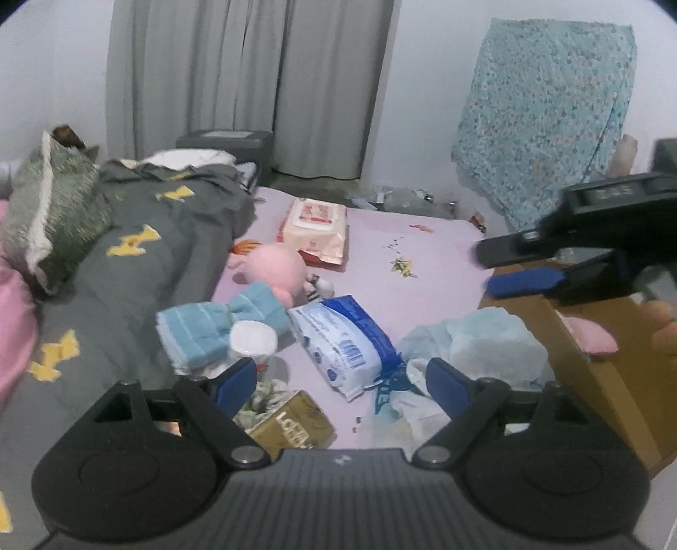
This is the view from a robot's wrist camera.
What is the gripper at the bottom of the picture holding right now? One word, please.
Nothing
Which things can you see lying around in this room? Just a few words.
Pink plush toy, wipes packs, folded blue cloth, plastic bags, cardboard box, pillow, grey bedding
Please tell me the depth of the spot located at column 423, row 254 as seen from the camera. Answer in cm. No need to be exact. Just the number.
61
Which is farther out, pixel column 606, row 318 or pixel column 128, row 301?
pixel column 606, row 318
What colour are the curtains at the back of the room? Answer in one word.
Grey
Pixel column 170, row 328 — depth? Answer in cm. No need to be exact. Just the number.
29
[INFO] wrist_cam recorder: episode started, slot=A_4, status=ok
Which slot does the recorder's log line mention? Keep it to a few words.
Slot A_4
